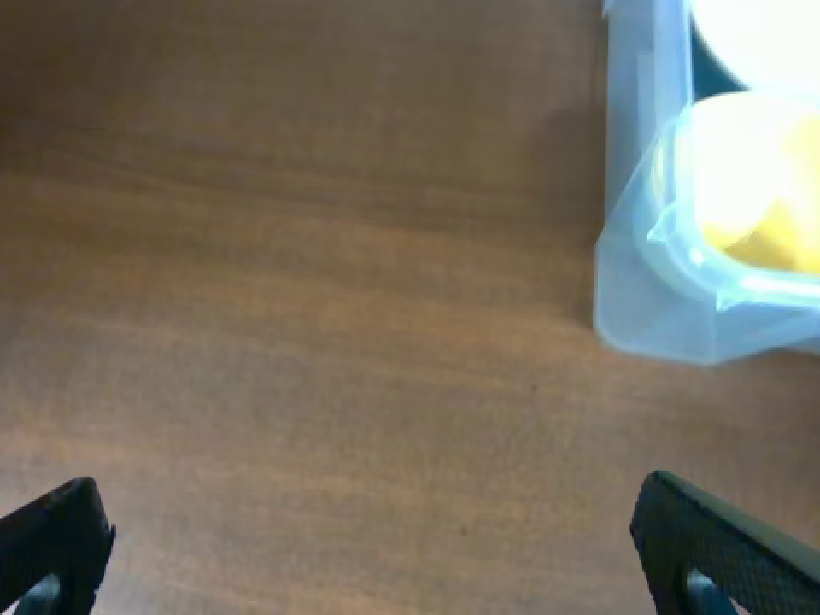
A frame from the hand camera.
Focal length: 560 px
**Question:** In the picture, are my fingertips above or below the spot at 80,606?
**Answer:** Above.

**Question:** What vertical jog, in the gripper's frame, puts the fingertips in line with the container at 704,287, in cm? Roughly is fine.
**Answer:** Down by 2 cm.

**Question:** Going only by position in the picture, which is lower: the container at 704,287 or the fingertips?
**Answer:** The fingertips.

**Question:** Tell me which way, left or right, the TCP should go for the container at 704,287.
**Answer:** Right.

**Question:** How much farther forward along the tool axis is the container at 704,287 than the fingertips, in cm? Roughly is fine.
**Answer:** 14 cm.

